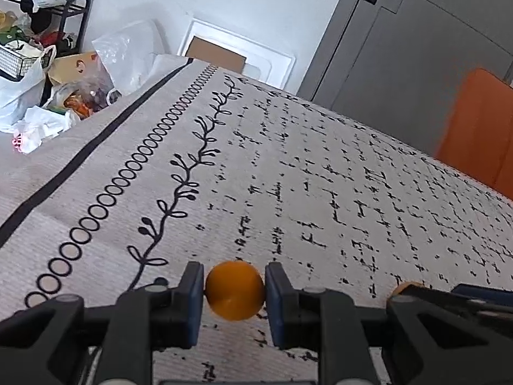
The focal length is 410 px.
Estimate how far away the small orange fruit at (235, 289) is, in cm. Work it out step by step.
Physical span ≈ 2.1 cm
Opposite edges: (235, 261), (235, 321)
Apparent span = 321 - 261 = 60 px
Depth = focal length × physical span / apparent span = 410 × 2.1 / 60 = 14.3 cm
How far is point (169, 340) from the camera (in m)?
0.095
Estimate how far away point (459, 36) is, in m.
1.491
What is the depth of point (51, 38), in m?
1.578
